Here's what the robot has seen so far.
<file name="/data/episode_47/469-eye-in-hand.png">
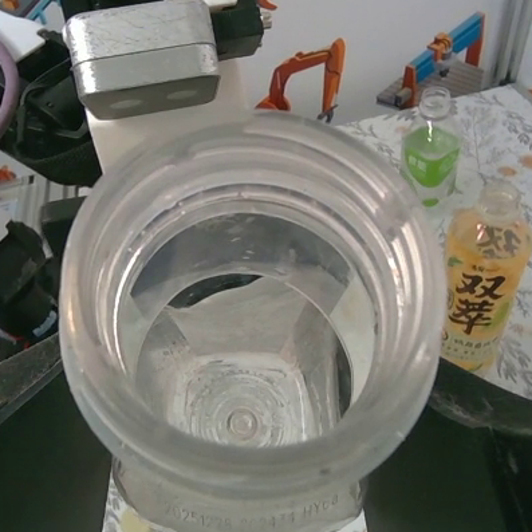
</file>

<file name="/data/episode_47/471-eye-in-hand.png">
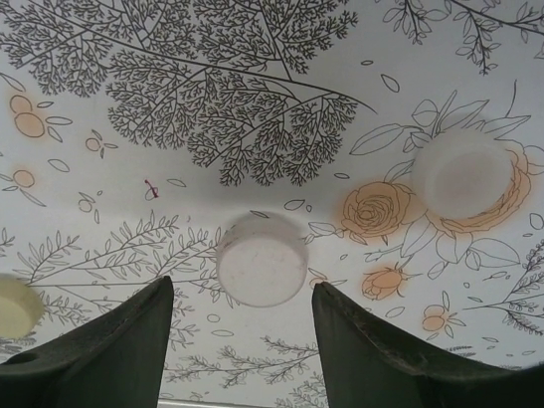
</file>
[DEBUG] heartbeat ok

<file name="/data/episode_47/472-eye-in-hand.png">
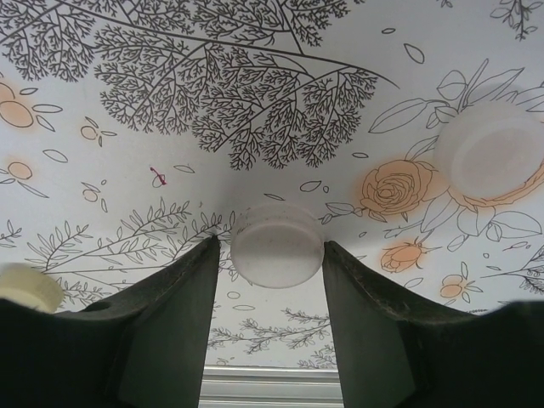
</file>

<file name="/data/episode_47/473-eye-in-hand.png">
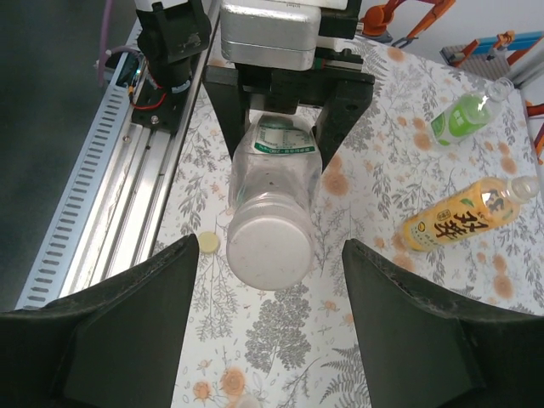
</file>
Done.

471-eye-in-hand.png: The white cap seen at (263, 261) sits 2 centimeters from the gripper's fingertips.
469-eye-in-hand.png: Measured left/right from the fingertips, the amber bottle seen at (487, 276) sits 19 centimeters to the right.
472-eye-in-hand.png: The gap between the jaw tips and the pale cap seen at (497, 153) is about 9 centimeters.
